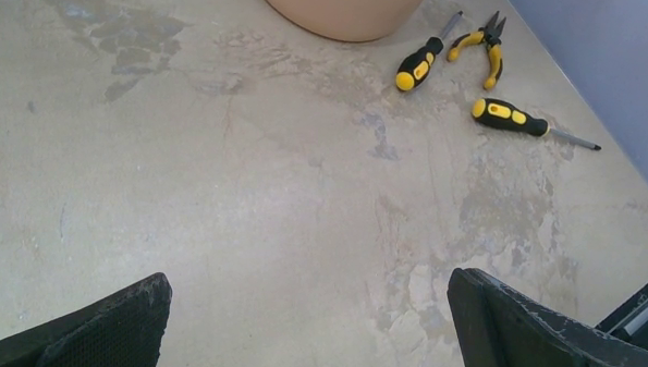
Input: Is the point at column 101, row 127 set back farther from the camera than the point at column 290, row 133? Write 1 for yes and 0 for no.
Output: 0
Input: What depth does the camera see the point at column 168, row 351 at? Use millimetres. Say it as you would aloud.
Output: three hundred fifteen millimetres
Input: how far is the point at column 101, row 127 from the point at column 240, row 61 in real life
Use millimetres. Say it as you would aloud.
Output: one hundred forty-five millimetres
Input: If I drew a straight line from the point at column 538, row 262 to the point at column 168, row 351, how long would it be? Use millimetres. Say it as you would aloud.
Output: three hundred fifty-seven millimetres
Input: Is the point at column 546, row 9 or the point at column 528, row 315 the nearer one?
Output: the point at column 528, row 315
